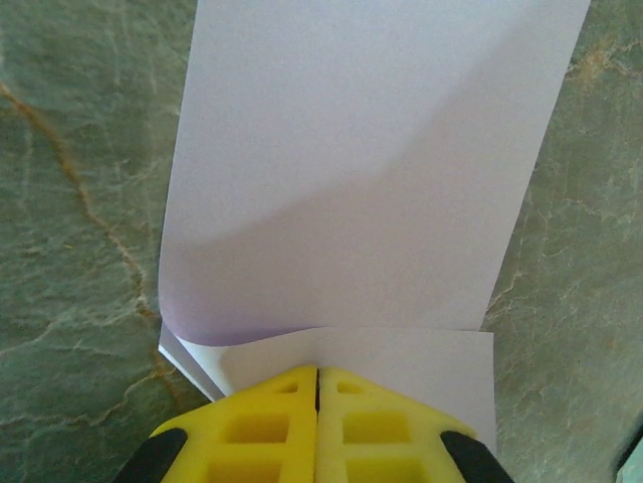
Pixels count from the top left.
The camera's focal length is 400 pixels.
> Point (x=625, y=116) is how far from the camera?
5.8in
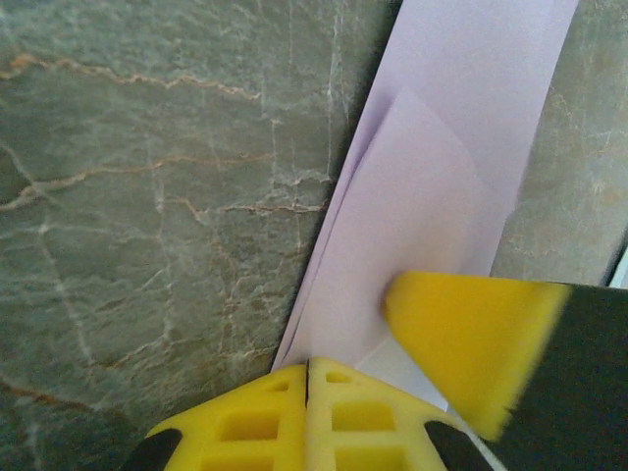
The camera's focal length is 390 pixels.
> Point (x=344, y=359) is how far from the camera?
4.0in
